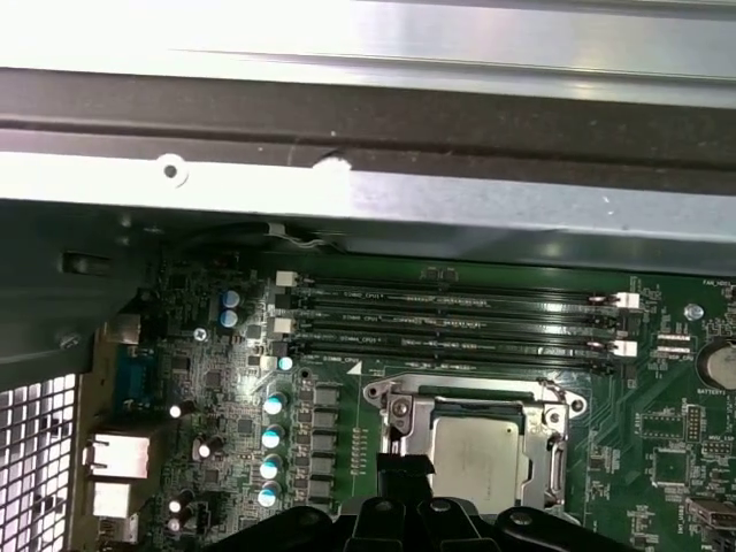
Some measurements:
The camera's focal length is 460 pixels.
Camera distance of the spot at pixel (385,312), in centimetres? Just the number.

21.0

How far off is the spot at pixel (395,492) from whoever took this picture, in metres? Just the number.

0.124

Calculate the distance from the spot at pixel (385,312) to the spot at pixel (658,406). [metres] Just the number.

0.134

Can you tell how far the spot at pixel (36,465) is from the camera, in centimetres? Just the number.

15.7

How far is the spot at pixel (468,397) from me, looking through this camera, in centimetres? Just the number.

20.8

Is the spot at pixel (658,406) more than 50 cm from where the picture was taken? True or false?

False

